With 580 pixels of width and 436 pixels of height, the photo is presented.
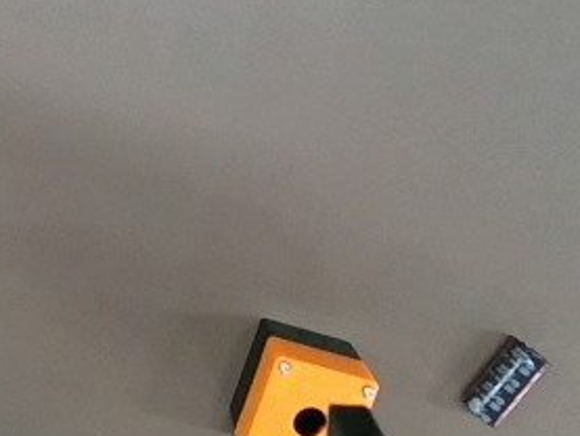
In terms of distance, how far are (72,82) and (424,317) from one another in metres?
0.305

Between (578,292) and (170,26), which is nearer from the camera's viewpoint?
(170,26)

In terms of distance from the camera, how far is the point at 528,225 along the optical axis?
0.619m

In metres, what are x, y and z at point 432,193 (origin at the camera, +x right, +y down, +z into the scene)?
(0.097, -0.018, 0.597)

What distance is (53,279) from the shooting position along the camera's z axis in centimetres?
56.0

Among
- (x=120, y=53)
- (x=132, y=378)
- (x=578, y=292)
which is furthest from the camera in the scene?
(x=578, y=292)

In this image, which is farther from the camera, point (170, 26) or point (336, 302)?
point (336, 302)

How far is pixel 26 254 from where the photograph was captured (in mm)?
551

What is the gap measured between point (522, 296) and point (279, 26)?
0.880 ft

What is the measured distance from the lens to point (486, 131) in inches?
23.30

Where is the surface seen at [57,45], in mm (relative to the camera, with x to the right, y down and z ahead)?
(-154, -114, 515)

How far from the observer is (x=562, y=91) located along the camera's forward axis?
0.594m

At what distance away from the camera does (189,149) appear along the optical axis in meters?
0.553

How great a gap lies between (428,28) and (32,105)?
0.897 ft

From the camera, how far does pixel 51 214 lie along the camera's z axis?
0.547 m

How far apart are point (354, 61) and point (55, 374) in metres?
0.306

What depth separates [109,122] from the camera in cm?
53.7

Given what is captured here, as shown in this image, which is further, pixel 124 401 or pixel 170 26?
pixel 124 401

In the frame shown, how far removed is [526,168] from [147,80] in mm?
275

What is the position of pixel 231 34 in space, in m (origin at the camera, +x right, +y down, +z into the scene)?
(-0.039, -0.123, 0.536)

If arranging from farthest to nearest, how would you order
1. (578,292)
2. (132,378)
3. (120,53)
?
(578,292) > (132,378) > (120,53)

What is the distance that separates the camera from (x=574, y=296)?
0.642 m
